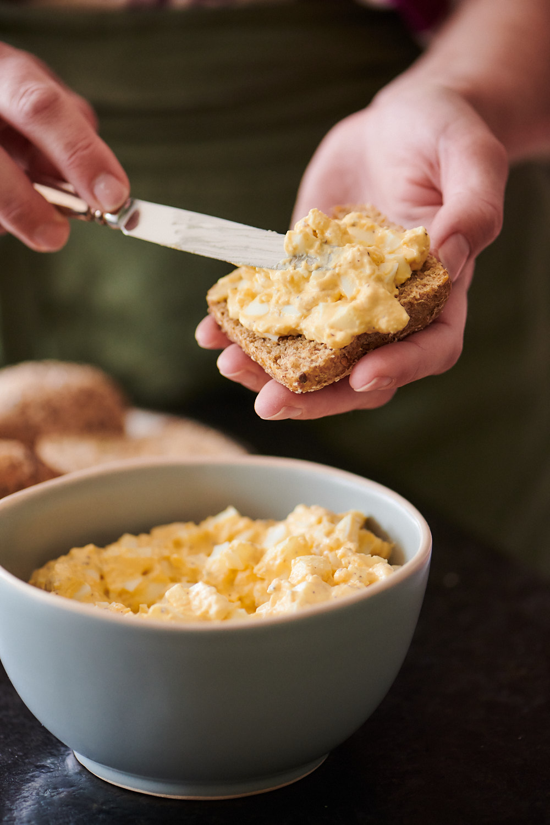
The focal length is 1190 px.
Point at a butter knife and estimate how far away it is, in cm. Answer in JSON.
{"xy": [176, 227], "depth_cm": 51.3}
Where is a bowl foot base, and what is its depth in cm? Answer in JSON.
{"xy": [197, 786], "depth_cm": 42.7}
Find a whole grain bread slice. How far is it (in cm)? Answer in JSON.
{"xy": [323, 359], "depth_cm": 46.5}
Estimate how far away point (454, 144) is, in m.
0.546
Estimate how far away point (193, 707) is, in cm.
40.3
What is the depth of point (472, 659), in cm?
52.1
